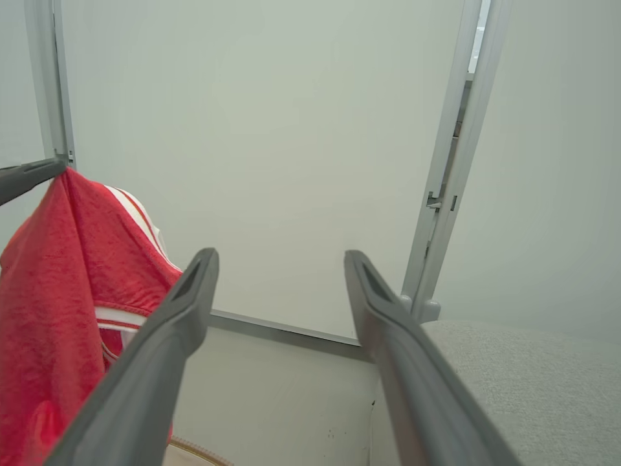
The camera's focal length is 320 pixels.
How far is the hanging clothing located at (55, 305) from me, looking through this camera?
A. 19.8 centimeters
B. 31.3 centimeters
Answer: A.
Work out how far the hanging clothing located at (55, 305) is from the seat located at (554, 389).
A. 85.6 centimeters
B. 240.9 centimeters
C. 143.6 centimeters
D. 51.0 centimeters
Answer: D.
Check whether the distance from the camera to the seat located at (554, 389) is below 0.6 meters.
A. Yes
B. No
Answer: A.
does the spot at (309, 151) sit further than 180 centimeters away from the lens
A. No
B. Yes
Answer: A.
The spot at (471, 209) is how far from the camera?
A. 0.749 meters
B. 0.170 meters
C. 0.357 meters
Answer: A.
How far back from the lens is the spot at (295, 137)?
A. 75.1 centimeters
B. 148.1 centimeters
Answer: A.
